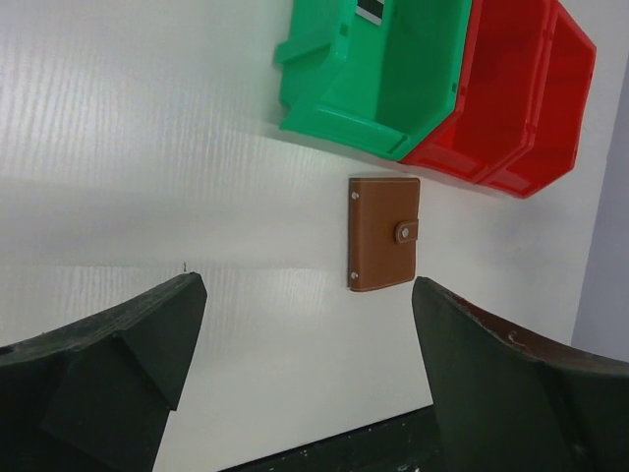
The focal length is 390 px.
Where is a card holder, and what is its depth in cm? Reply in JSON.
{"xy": [384, 233], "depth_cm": 35.9}
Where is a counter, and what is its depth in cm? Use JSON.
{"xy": [118, 147], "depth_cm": 23.5}
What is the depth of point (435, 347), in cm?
11.9
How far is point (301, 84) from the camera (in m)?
0.264
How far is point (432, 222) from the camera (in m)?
0.420
